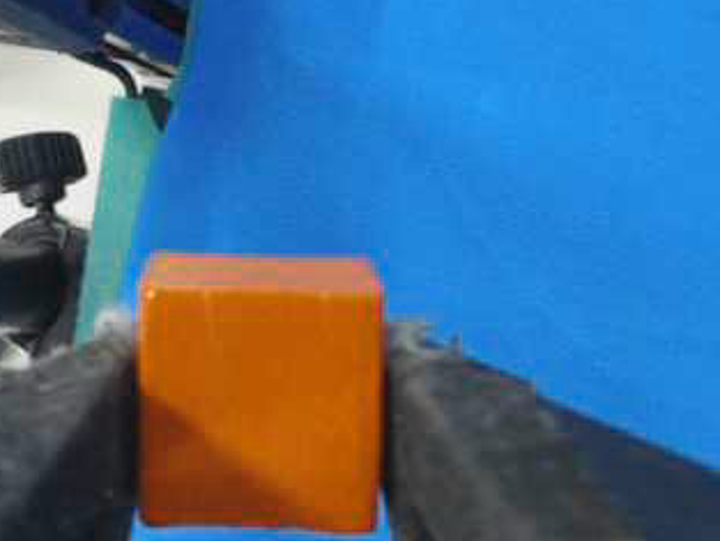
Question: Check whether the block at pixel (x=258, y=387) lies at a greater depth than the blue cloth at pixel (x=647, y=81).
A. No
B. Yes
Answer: A. No

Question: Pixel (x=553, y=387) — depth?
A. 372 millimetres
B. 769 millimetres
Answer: A. 372 millimetres

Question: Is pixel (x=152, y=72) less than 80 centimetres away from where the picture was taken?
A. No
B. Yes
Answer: B. Yes

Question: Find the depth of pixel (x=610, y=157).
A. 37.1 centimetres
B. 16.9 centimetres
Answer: A. 37.1 centimetres

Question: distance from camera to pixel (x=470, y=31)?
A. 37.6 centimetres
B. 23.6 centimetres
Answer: A. 37.6 centimetres

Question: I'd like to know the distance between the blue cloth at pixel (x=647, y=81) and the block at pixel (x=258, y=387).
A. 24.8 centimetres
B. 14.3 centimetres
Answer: A. 24.8 centimetres

